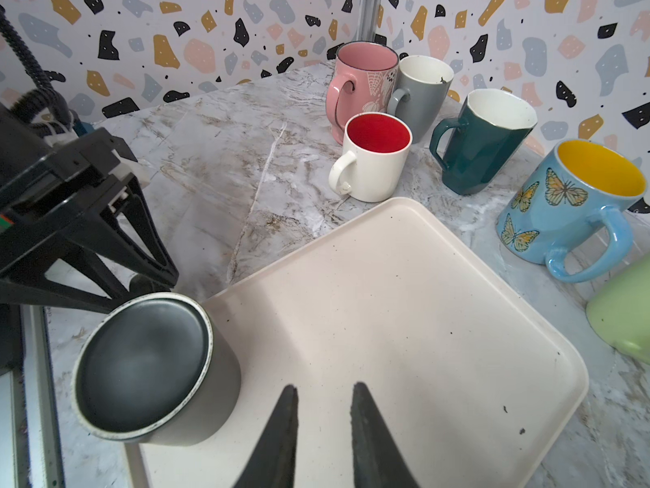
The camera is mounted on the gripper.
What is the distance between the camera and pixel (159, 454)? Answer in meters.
About 0.219 meters.
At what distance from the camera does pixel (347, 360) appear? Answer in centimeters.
Roughly 26.6 centimeters.
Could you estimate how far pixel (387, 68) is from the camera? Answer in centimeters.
The depth is 35.6 centimeters.
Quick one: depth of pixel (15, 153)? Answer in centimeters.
14.3 centimeters, roughly.
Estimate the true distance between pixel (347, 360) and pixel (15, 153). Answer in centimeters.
Just about 26.7 centimeters.
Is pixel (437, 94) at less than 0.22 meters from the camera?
no
